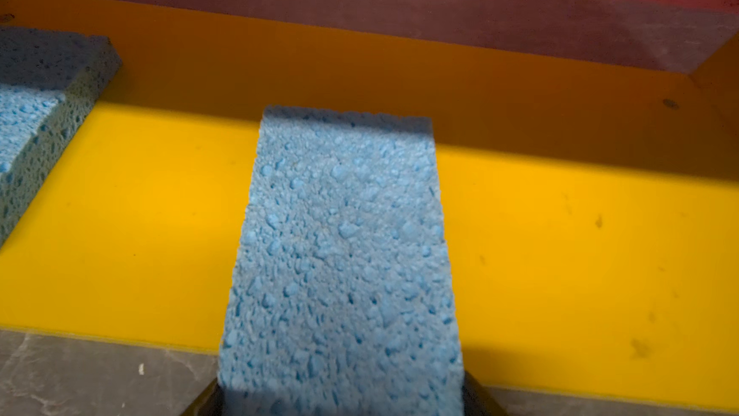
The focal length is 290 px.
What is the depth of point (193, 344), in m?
0.099
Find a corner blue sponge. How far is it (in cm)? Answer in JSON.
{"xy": [341, 355], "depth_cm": 8.6}
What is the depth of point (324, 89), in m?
0.168
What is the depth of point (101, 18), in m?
0.185
